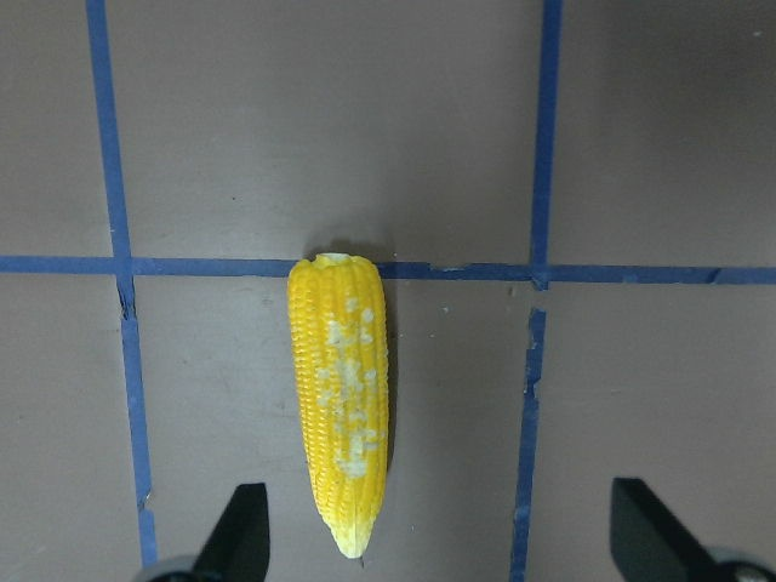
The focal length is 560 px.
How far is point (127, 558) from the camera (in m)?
0.369
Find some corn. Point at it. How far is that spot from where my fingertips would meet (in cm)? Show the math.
Where the fingertips would meet: at (434, 494), depth ≈ 16.0 cm
Corn: at (335, 291), depth ≈ 28.5 cm
Ahead = object depth - fingertip depth = 28.5 - 16.0 = 12.5 cm
Right of the fingertips ≈ -4.1 cm
Down from the fingertips ≈ -5.8 cm
Distance = √(ahead² + right² + down²) = √(12.5² + (-4.1)² + (-5.8)²) = 14.4 cm
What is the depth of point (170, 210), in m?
0.313
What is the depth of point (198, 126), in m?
0.301
